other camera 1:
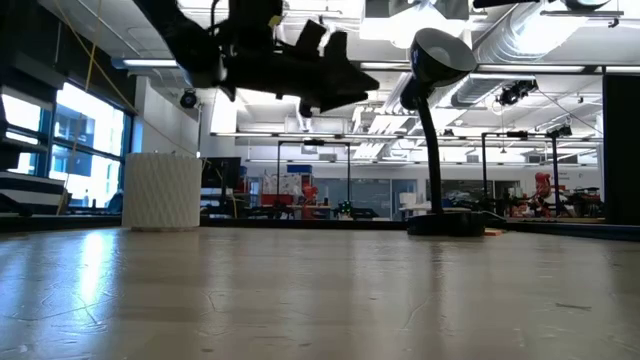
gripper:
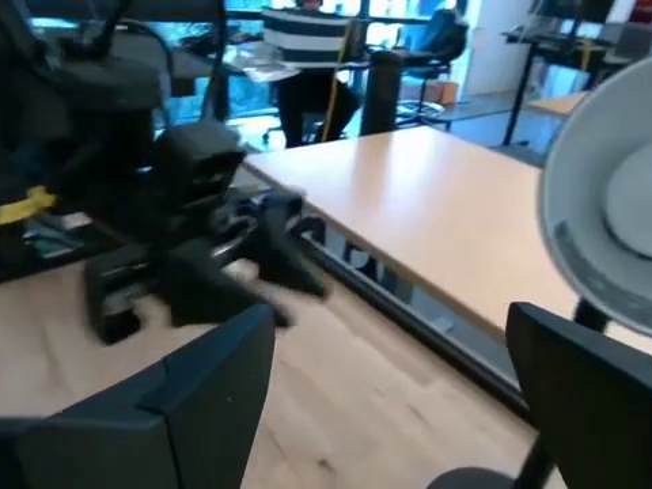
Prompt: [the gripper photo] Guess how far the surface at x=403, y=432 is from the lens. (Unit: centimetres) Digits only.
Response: 45.8

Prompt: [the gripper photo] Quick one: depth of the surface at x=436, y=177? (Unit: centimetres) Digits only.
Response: 111.6

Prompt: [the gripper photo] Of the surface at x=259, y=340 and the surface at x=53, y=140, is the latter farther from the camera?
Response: Yes.

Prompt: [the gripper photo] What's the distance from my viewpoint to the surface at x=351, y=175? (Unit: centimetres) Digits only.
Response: 108.3

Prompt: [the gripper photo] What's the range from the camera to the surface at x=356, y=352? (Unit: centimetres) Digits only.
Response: 55.2

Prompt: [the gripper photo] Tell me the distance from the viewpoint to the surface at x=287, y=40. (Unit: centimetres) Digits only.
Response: 222.7

